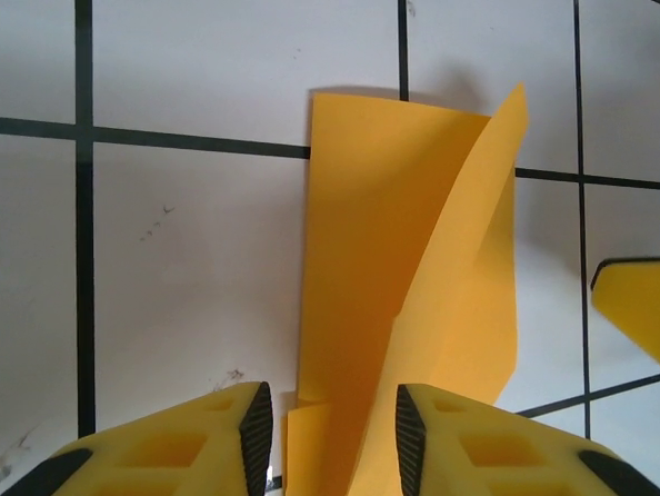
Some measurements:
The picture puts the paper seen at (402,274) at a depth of 15.2cm.
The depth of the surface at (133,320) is 11.4cm.
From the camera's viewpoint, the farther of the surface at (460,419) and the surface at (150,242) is the surface at (150,242).
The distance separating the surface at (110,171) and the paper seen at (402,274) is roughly 9.5cm.
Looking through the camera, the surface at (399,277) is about 15.2cm away.
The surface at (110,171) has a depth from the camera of 11.2cm.
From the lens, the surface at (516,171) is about 18.1cm away.
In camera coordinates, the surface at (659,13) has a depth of 23.3cm.
